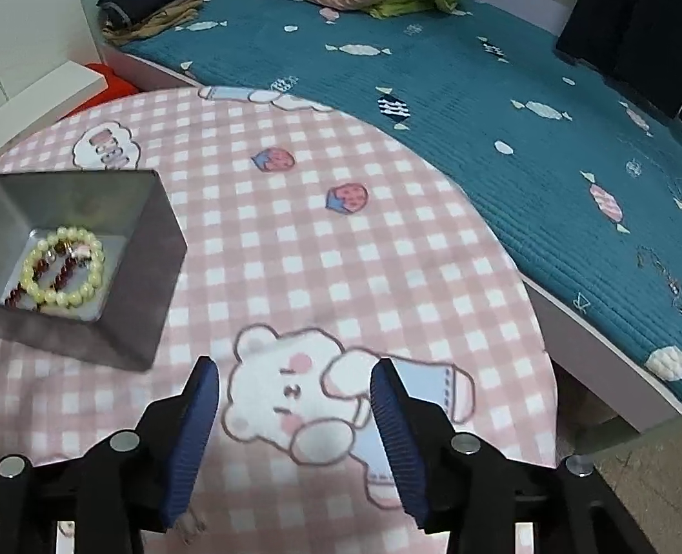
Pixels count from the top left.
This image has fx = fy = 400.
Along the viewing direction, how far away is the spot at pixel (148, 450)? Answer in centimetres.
Around 7cm.

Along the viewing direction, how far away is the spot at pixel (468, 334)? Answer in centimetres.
Around 23cm.

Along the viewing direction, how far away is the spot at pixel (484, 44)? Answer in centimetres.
Around 103cm.

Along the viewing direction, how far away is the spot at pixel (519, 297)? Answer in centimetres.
Around 24cm.

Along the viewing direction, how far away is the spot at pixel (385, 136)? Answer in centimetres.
Around 31cm.

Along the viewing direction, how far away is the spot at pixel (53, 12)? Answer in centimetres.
Around 83cm.

